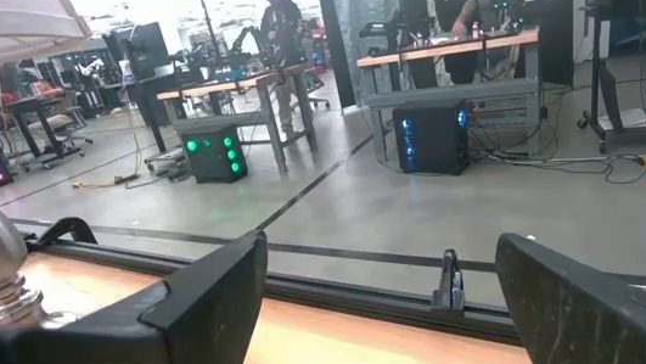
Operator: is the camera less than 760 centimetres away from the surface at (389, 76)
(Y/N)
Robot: Y.
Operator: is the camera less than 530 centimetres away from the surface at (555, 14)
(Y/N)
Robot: Y.
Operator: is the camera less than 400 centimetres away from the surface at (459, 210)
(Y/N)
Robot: Y.
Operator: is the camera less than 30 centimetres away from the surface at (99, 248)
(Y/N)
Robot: N.
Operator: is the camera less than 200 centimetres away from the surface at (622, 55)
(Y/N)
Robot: N.
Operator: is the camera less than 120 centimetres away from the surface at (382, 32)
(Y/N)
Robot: N.
